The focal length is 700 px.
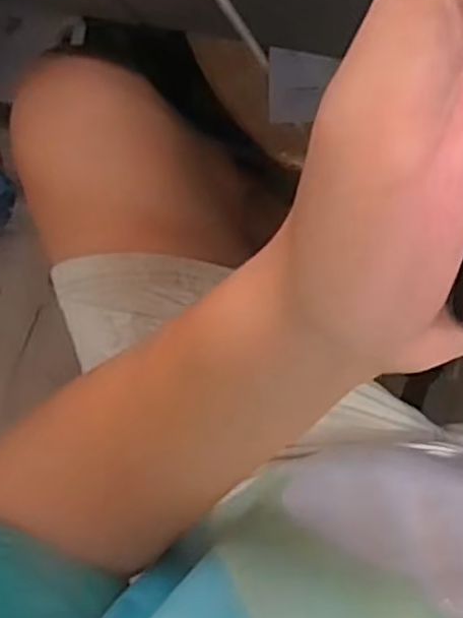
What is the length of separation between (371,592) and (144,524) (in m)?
0.097

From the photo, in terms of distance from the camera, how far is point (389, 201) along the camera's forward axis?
14.6 centimetres

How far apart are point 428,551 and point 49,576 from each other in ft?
0.553

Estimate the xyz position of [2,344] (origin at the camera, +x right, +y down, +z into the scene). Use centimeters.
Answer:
(-34.4, 5.3, 111.8)

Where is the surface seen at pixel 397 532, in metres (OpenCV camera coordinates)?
(0.081, 0.108, 0.334)

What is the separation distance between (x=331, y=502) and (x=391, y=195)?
9.79 inches

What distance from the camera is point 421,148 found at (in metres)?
0.143

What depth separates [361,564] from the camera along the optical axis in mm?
307

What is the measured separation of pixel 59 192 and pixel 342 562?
1.086 feet

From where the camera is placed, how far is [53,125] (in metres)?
0.498

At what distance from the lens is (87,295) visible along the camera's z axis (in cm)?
51.0

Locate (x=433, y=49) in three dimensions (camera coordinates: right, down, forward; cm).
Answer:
(4.0, -5.1, 13.4)

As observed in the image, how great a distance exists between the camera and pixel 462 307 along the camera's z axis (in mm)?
175

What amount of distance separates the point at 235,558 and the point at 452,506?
0.420 ft

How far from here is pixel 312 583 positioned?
286 mm

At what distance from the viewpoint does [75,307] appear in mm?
523

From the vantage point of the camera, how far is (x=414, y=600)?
11.20 inches

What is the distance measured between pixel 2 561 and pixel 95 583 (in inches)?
1.58
